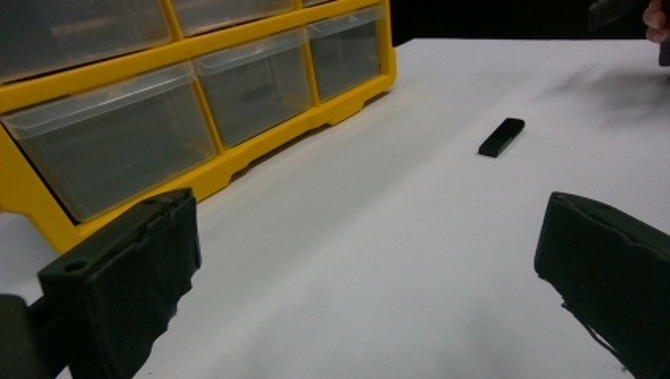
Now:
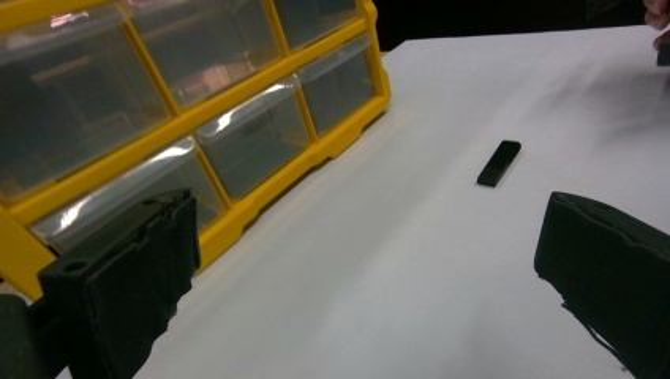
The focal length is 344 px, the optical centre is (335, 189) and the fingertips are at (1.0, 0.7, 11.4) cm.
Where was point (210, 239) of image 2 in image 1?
[197, 177]
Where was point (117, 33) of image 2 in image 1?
out of view
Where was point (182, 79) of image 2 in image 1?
[189, 3]
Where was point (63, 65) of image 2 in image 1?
out of view
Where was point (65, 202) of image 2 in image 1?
[43, 101]
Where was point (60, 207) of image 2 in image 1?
[37, 104]
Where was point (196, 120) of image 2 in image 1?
[198, 49]
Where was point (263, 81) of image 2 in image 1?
[272, 26]
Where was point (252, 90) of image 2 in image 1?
[260, 33]
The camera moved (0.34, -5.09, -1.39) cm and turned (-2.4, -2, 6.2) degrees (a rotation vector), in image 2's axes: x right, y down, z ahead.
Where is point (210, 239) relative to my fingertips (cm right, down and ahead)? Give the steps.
In image 1: (197, 177)
Lens distortion: small
With the camera's turn undone = (197, 177) rotated by (2.4, 2, -6.2) degrees = (209, 177)
Disparity in y = 177 - 239 = -62 px
Pixels from centre = 177 - 189 = -12 px
Depth = (focal length * move down - pixels from centre * move ahead) / disparity = (344 * (-5.09) - (-12) * (-1.39)) / (-62) = (-1750.96 - 16.68) / (-62) = -1767.64 / (-62) = 28.5 cm
Right of the camera = (x - centre x) * depth / focal length = (210 - 335) * 28.5 / 344 = -10.4 cm
Down from the camera = (y - centre y) * depth / focal length = (239 - 189) * 28.5 / 344 = 4.1 cm
Offset = (right, down, depth) - fingertips = (-10.4, 4.1, 28.5) - (1.0, 0.7, 11.4) = (-11.4, 3.4, 17.1) cm
If I closed now, would that point be between the fingertips? no
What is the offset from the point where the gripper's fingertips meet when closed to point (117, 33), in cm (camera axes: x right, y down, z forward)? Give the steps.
In image 1: out of view, so can't triangulate
Depth by eye ≈ 22.2 cm
Right of the camera ≈ -14.2 cm
Down from the camera ≈ -10.2 cm
Offset = (right, down, depth) - fingertips = (-14.2, -10.2, 22.2) - (1.0, 0.7, 11.4) = (-15.2, -10.9, 10.8) cm
If I closed now, would that point be between the fingertips? no
